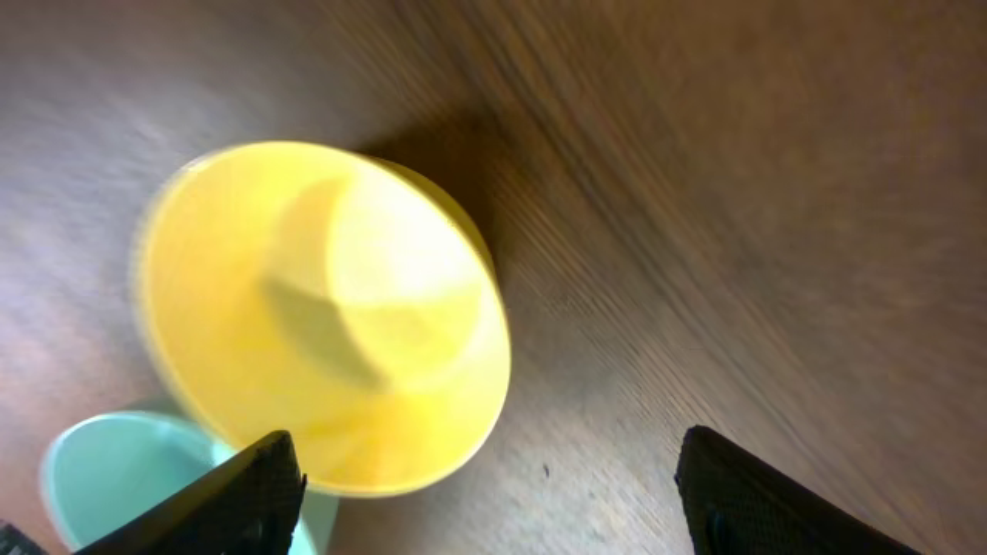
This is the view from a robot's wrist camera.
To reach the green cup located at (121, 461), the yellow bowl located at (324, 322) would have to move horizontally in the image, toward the left.
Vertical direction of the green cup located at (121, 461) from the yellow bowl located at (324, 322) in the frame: down
